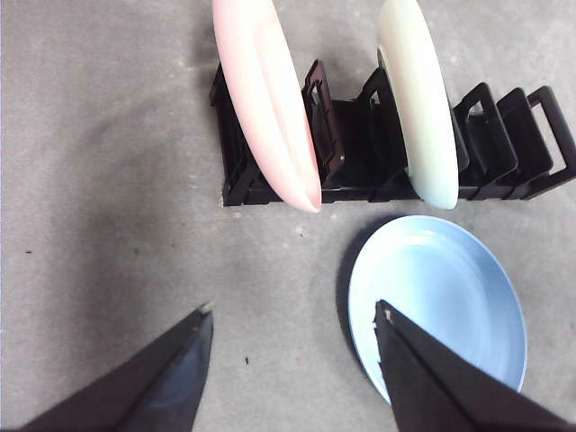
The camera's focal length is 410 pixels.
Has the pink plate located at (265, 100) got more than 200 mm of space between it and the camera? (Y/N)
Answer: Y
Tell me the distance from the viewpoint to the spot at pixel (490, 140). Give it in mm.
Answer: About 468 mm
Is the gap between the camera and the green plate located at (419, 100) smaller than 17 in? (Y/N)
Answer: Y
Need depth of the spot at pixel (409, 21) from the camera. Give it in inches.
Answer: About 11 in
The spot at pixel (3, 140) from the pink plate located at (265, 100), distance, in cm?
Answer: About 22 cm
